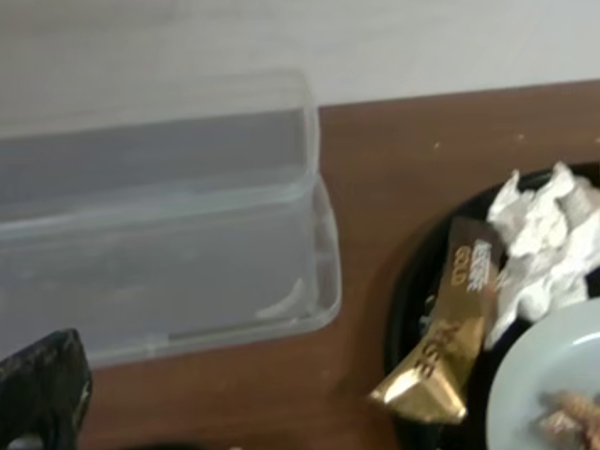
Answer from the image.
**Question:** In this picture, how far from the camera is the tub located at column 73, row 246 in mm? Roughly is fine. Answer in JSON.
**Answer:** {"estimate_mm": 279}

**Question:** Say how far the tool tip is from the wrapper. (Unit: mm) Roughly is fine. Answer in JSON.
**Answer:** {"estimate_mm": 203}

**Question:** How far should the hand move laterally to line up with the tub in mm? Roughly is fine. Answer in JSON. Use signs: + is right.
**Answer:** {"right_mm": -146}

